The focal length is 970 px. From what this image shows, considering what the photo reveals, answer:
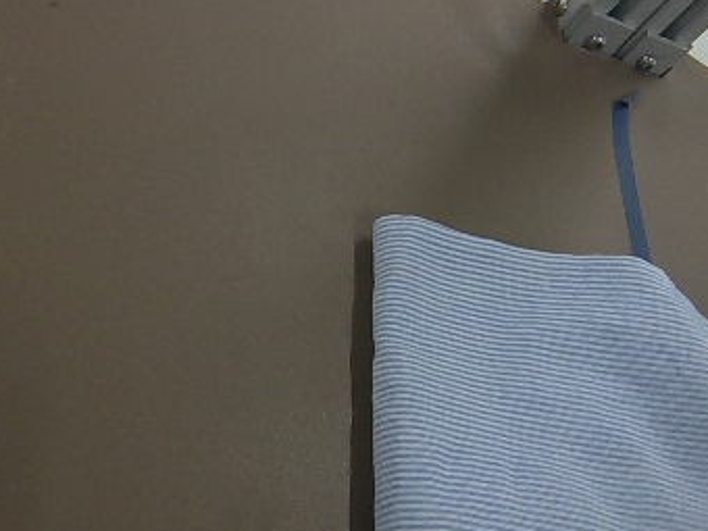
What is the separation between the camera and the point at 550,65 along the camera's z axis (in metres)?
0.493

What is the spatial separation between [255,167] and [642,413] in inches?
6.92

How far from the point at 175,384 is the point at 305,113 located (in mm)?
141

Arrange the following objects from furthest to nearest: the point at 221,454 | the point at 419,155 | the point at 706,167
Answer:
the point at 706,167, the point at 419,155, the point at 221,454

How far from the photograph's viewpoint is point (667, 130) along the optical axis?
510mm

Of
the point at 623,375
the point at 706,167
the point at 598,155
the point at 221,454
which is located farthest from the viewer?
the point at 706,167

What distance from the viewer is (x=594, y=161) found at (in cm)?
47.2

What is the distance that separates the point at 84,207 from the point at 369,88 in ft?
0.500

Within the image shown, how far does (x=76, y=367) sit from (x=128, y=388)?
18mm

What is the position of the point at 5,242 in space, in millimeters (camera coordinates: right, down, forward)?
(-114, -7, 309)

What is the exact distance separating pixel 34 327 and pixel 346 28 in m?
0.216

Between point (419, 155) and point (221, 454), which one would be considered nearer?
point (221, 454)

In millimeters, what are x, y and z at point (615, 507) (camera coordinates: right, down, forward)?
(92, 86, 357)

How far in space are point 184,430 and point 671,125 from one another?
325mm

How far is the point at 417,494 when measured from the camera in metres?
0.322

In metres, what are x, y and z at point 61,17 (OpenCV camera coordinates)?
(-0.115, -0.098, 0.369)

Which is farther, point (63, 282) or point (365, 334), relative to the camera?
point (365, 334)

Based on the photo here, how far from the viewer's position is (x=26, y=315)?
30.0 centimetres

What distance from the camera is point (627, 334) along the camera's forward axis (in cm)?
39.1

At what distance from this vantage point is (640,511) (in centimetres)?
36.1

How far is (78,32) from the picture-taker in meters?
0.369

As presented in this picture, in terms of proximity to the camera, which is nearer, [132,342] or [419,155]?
[132,342]

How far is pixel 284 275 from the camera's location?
13.96 inches
